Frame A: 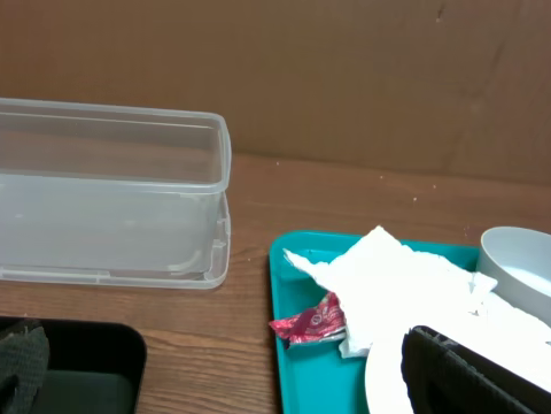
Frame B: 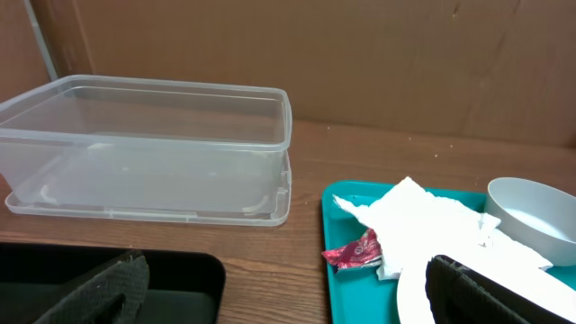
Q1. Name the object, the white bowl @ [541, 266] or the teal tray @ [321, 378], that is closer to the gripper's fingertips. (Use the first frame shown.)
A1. The teal tray.

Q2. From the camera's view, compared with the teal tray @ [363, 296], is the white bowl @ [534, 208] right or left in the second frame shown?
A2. Right.

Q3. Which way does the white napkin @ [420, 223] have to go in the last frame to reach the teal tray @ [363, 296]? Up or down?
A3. Down.

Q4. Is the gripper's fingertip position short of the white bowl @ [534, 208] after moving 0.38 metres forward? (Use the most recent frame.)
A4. No.

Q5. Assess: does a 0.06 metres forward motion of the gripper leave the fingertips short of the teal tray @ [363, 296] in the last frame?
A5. Yes.

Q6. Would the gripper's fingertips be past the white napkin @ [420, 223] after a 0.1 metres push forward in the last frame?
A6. No.

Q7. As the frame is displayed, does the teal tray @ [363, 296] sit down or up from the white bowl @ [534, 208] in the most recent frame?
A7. Down.

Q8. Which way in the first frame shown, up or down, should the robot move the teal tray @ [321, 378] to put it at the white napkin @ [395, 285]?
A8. Up.

